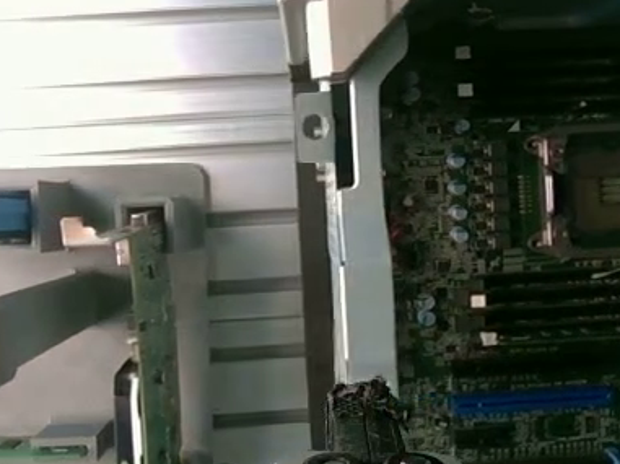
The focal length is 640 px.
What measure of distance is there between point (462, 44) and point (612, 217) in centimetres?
12.9

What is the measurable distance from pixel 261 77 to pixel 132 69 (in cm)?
7.5

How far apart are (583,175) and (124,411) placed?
272 millimetres

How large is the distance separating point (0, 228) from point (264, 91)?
0.521 ft

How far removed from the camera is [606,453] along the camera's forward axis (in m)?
0.36

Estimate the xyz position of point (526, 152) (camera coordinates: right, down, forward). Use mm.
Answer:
(122, -45, 357)

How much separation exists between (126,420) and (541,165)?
0.26 meters

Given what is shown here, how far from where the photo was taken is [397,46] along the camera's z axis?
0.22m

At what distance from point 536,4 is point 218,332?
25.0 cm

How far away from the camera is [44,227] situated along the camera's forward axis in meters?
0.34

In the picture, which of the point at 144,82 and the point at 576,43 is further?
the point at 144,82

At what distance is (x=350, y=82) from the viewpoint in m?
0.22

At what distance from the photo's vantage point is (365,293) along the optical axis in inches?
8.27

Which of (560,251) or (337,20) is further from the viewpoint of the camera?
(560,251)

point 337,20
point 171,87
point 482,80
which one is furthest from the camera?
point 171,87

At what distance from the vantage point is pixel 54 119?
377 mm

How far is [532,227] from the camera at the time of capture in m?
0.36

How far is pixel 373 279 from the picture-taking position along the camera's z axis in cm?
21.0

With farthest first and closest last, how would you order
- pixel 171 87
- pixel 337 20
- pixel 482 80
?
pixel 171 87 > pixel 482 80 > pixel 337 20

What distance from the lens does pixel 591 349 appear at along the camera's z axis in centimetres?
36.2

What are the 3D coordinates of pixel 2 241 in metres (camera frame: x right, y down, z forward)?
(-0.151, 0.005, 0.319)

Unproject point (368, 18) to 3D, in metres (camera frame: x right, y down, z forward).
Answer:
(0.019, -0.070, 0.208)
